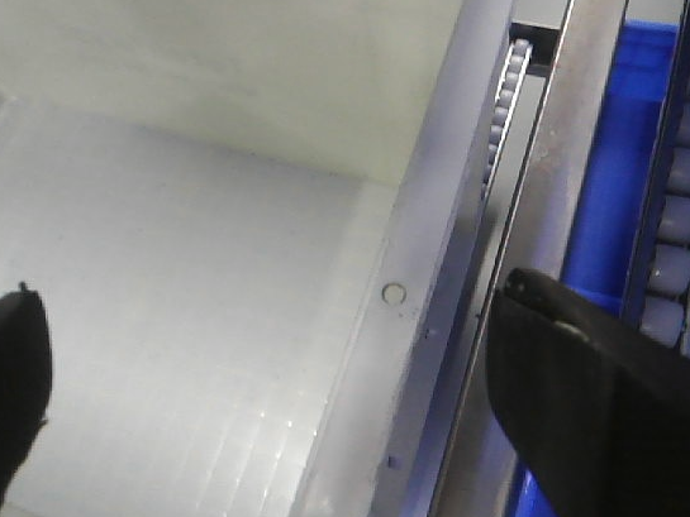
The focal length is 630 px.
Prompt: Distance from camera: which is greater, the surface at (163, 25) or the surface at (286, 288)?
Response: The surface at (286, 288).

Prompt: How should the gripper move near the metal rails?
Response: Slowly, without hitting the edges

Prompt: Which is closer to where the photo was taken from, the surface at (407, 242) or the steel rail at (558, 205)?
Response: The surface at (407, 242).

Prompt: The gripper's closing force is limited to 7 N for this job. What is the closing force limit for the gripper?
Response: The closing force limit is 7 N.

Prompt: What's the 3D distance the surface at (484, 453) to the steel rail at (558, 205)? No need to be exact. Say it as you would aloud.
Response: Fourteen centimetres.

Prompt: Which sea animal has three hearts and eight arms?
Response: An octopus

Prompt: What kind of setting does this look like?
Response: Industrial conveyor equipment

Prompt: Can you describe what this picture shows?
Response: A close view of a pale, smooth tray-like surface with a raised metal edge, next to metal rails, a row of small rollers and something bright blue, with dark gripper fingers at the sides.

